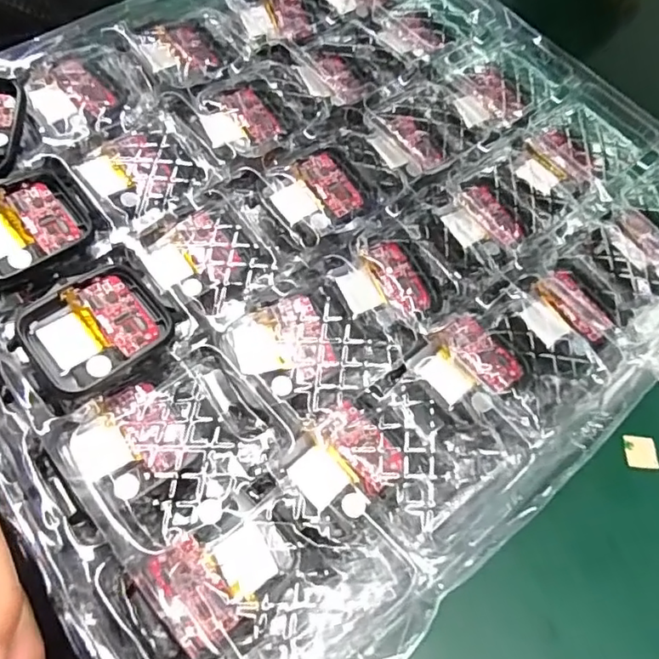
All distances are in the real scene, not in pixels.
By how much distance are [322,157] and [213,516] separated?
0.149 meters

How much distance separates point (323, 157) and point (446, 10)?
0.127m

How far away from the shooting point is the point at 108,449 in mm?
182

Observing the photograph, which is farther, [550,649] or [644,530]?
[644,530]

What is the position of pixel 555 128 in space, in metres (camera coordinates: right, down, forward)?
(0.106, -0.097, 0.271)

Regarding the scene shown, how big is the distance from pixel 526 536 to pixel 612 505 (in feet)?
0.158

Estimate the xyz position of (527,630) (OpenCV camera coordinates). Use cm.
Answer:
(8.4, 12.9, 25.8)

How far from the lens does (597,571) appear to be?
27.4 cm

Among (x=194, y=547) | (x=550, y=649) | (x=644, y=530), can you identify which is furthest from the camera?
(x=644, y=530)

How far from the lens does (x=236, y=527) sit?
0.172m

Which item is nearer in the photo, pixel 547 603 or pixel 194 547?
pixel 194 547

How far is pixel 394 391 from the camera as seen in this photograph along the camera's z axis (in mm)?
193

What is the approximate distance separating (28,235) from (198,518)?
0.116 meters

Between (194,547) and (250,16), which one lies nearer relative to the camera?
(194,547)

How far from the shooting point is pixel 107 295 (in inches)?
7.35

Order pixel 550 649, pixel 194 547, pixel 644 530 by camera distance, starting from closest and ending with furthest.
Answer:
1. pixel 194 547
2. pixel 550 649
3. pixel 644 530

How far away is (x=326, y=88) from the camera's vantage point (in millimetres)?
256

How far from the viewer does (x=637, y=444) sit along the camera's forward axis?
0.299 metres

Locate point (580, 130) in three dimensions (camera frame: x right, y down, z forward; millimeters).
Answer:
(118, -96, 272)

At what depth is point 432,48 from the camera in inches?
11.06

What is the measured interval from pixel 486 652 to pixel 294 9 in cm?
30.8

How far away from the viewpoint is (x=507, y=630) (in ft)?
0.842

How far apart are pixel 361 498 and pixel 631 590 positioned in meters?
0.169
